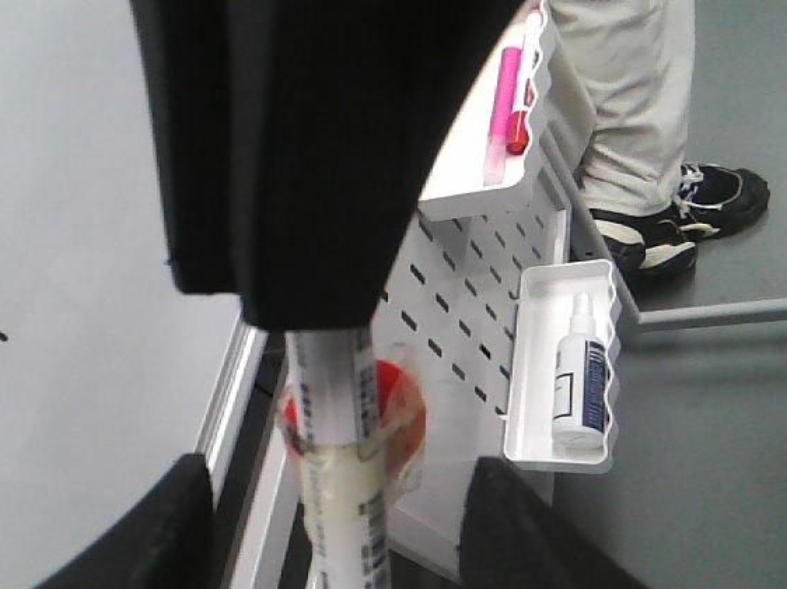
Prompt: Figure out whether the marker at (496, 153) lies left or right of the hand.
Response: right

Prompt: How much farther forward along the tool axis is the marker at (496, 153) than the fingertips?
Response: 0.411 m

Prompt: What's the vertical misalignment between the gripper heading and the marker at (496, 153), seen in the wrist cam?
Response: up 0.001 m

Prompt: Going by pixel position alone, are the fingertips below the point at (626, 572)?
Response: no

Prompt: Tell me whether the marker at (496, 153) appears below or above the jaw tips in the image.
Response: above

